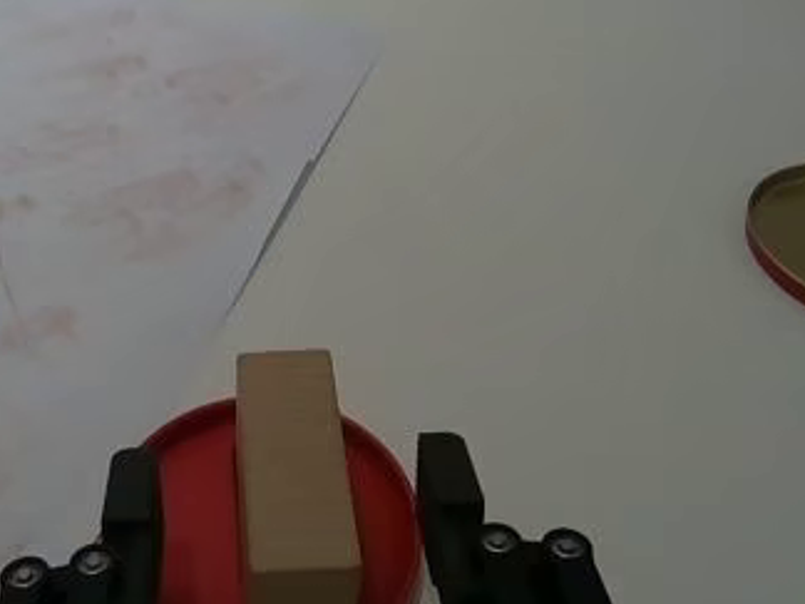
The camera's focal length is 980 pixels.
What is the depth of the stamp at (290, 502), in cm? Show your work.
Physical size ≈ 1.9 cm
Edge pixels: (239, 507), (351, 498)
Size in pixels = √((351 - 239)² + (507 - 498)²) = 112 px
Distance = focal length × physical size / size in pixels = 980 × 1.9 / 112 = 16.6 cm
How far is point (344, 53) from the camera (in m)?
0.346
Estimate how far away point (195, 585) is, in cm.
19.0
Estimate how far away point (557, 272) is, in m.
0.265
